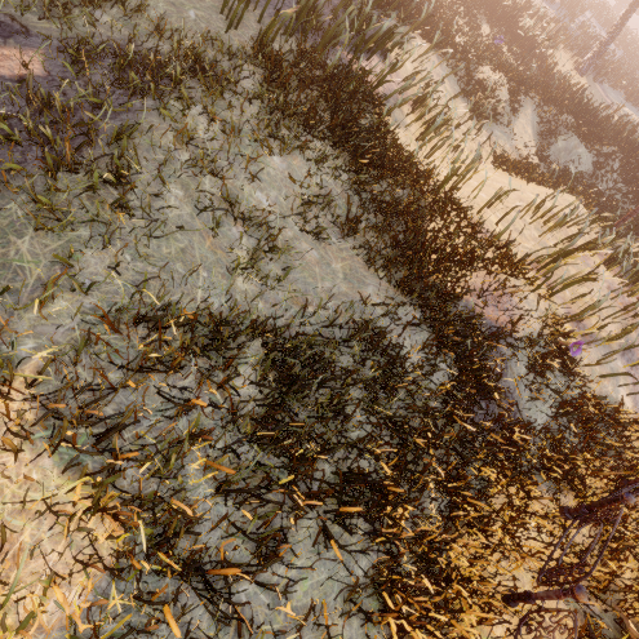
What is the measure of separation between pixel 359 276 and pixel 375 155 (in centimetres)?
293

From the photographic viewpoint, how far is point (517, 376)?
7600 millimetres

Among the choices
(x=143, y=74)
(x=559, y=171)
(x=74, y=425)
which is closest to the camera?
(x=74, y=425)

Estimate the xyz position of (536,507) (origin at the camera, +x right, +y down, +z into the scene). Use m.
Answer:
(3.57, 3.09, 6.87)

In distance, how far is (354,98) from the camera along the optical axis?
8.70 metres

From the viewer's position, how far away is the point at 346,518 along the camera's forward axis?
437 cm

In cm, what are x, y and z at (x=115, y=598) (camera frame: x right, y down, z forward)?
(-131, 178, 271)

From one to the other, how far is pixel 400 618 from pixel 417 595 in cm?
66

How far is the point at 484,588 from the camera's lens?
555cm

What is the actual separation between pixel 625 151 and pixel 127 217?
900 inches

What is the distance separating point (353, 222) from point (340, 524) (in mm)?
5241

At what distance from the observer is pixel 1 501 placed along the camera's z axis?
9.07 feet

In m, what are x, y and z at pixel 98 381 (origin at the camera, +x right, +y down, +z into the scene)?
(-1.86, 0.52, 3.50)

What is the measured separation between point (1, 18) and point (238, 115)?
2995mm

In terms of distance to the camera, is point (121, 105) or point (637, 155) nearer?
point (121, 105)

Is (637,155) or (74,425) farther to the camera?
(637,155)

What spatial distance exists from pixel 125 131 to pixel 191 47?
267 cm

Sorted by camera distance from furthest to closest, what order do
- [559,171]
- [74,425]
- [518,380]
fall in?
[559,171]
[518,380]
[74,425]

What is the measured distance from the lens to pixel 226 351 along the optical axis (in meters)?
4.50

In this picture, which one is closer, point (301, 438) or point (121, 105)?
point (301, 438)

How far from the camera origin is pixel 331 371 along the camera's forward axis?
534 centimetres

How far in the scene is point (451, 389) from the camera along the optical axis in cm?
672

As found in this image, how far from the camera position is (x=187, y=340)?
3999mm
